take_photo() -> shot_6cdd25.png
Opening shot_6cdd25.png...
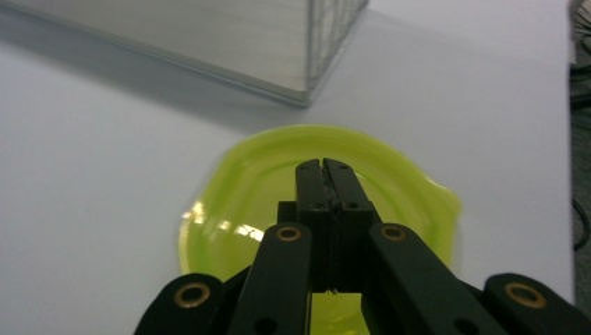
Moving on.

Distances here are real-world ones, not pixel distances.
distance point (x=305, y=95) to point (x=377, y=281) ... 7.0 inches
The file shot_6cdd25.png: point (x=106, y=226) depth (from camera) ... 7.4 inches
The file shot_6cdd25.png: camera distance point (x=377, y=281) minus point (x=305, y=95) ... -6.2 inches
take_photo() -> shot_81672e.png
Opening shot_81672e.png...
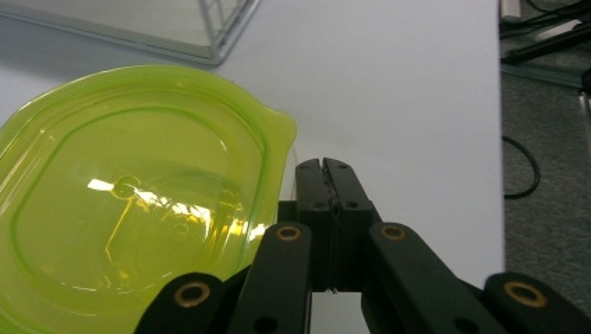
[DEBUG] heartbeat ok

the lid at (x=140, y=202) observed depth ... 6.0 inches
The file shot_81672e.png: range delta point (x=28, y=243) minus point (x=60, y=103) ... -1.7 inches
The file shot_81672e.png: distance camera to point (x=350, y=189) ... 3.4 inches
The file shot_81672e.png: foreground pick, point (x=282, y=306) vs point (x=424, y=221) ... Point (x=282, y=306)
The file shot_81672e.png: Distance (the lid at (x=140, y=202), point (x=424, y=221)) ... 5.8 inches
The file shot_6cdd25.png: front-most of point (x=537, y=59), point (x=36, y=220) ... Point (x=36, y=220)
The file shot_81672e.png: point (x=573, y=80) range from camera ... 44.7 inches
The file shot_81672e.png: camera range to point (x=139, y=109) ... 7.1 inches
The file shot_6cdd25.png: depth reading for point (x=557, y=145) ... 8.7 inches
